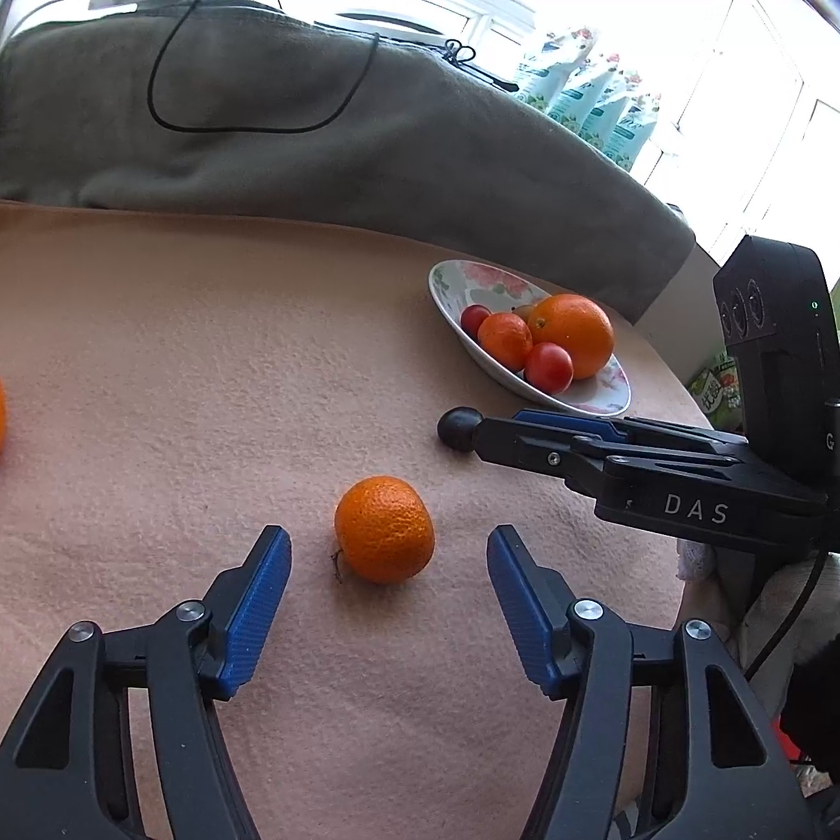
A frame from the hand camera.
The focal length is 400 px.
Of the small mandarin at pixel 385,529 and the flowered plate at pixel 450,284, the one sitting further away is the flowered plate.
Between the small dark round fruit at pixel 458,428 and the grey blanket at pixel 268,172, the one closer to the camera is the small dark round fruit.
The small mandarin at pixel 385,529 measures 3 cm across.
